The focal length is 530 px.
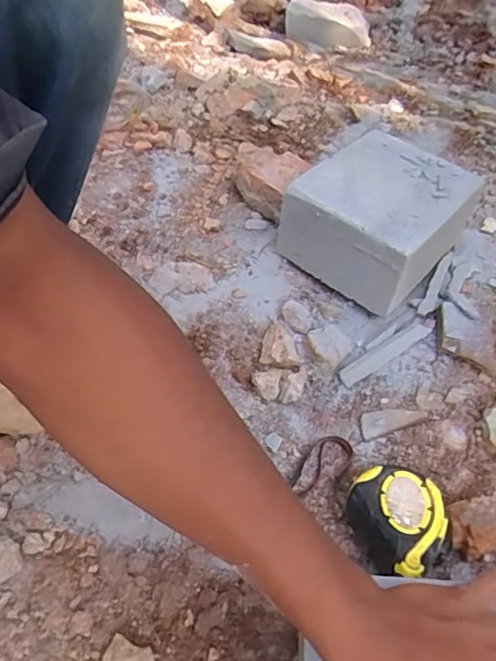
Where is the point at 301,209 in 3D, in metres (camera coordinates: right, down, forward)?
(0.059, -0.135, 0.587)

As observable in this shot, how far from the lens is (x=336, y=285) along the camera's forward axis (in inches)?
24.34

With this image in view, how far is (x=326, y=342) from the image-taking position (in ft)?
1.93

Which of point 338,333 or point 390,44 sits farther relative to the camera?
point 390,44

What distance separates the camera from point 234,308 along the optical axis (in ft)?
2.02

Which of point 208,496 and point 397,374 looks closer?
point 208,496

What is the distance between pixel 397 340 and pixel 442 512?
0.20 meters

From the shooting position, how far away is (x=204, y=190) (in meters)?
0.74

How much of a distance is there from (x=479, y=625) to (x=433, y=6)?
1256 mm

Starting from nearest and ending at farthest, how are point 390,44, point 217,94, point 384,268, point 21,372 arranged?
1. point 21,372
2. point 384,268
3. point 217,94
4. point 390,44

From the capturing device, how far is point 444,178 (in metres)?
0.60

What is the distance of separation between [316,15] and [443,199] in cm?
73.6

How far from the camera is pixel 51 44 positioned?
22.4 cm

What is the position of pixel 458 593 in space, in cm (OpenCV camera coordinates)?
(12.7, 15.9, 31.6)

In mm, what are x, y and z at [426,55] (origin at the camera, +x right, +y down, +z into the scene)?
(377, -581, 1097)

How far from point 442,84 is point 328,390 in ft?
2.46

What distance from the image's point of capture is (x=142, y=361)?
0.25 m

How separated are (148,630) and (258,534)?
0.717ft

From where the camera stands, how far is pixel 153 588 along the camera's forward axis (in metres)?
0.44

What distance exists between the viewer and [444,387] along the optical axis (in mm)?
556

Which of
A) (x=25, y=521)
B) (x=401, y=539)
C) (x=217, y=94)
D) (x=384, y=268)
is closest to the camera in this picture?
(x=401, y=539)

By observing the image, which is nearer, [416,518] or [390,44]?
[416,518]

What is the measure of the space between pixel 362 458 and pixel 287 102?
61.9 cm
